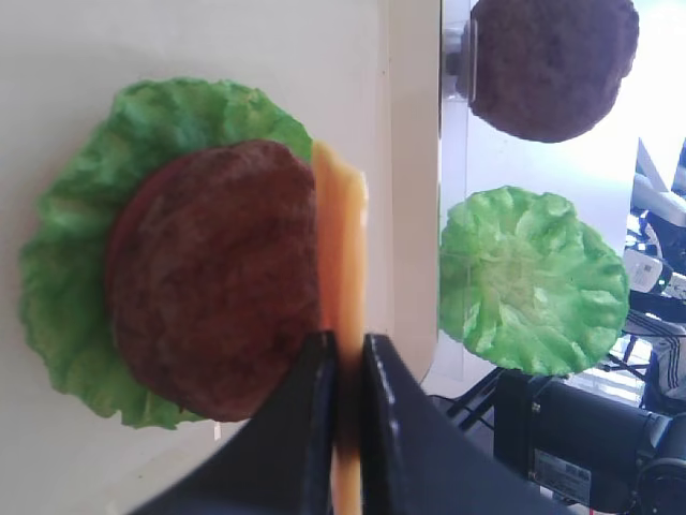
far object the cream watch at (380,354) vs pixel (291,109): not found
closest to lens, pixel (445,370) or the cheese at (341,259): the cheese at (341,259)
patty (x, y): (209,279)
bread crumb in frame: false
